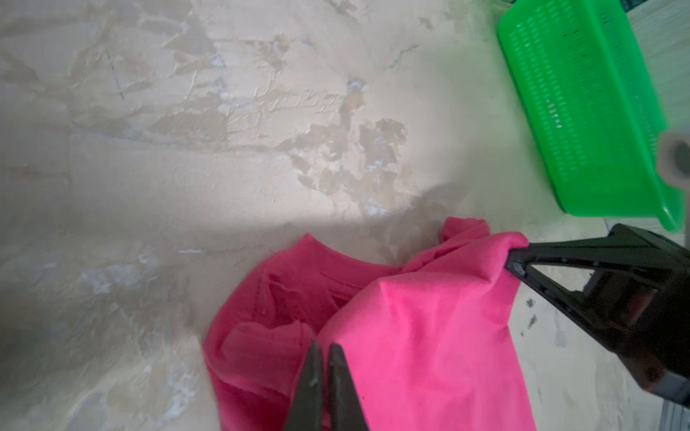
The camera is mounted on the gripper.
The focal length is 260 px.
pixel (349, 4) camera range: 24 centimeters
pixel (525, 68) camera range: 39 centimeters
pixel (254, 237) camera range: 15 centimeters
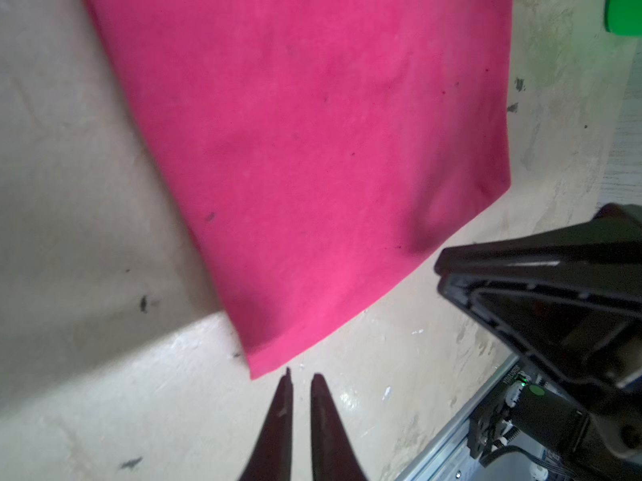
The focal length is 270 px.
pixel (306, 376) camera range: 16 centimeters
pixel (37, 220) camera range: 7 centimeters
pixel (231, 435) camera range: 13 centimeters
